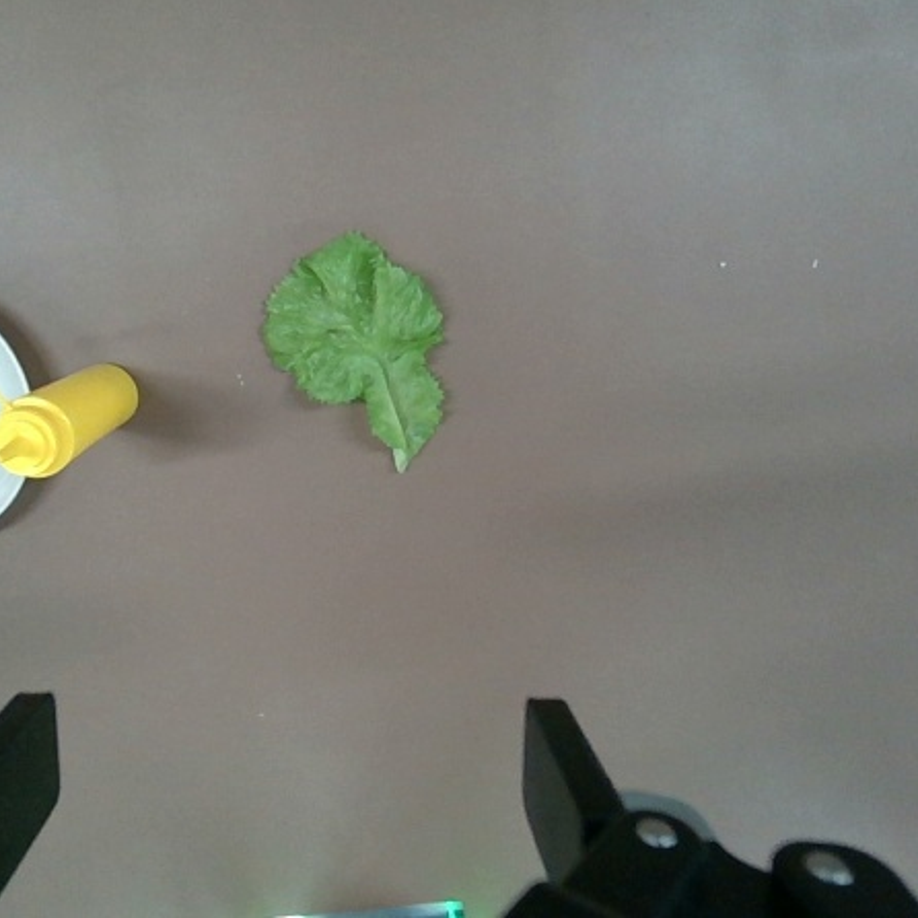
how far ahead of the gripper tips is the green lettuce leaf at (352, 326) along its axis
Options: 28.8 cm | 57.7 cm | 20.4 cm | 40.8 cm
40.8 cm

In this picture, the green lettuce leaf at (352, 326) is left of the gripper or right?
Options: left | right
right

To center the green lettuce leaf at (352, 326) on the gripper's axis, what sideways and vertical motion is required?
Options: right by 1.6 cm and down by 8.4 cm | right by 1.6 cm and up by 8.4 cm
right by 1.6 cm and up by 8.4 cm

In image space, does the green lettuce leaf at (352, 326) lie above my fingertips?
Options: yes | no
yes

